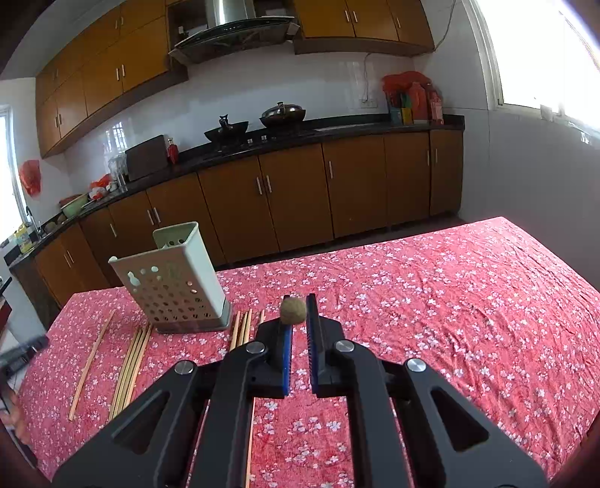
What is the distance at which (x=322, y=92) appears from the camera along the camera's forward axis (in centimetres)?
159.1

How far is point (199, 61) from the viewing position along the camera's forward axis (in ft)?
4.18

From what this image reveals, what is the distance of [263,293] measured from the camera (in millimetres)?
357

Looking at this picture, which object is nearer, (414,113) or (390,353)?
(390,353)

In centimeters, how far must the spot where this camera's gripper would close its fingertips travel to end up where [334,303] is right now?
19.9

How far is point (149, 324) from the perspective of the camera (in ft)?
1.05

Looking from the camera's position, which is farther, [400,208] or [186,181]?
[400,208]

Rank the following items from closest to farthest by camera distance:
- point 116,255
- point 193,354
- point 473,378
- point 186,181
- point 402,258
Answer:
point 473,378 → point 193,354 → point 402,258 → point 186,181 → point 116,255

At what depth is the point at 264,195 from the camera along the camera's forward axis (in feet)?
4.50

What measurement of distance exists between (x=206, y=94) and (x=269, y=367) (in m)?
2.00

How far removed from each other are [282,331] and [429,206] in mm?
1823

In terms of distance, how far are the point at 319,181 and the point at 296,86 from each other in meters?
0.91

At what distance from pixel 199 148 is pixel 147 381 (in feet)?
5.98

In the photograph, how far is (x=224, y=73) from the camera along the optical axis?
4.604 ft

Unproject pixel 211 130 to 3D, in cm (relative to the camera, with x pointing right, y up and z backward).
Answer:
(-58.0, 74.4, -131.6)

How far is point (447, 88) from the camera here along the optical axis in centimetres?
125.7

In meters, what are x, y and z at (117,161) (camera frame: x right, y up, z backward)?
(-1.576, 0.712, -1.457)

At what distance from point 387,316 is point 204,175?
4.241 ft

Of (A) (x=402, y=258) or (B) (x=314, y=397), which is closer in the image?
(B) (x=314, y=397)

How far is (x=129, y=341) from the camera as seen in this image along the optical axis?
0.29 m

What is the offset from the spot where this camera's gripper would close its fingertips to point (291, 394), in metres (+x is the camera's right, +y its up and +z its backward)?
(-0.010, -0.120, -0.076)

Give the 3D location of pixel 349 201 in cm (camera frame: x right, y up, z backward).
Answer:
(32.5, 28.1, -147.2)

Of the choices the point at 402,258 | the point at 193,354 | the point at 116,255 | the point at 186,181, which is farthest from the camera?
the point at 116,255

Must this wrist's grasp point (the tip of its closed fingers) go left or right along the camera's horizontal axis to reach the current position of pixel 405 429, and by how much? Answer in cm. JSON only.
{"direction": "right", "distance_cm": 3.3}

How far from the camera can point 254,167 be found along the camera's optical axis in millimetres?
1282

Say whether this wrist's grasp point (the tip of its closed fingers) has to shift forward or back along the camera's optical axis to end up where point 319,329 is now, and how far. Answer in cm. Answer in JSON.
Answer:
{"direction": "back", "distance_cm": 4.0}

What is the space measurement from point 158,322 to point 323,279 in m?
0.27
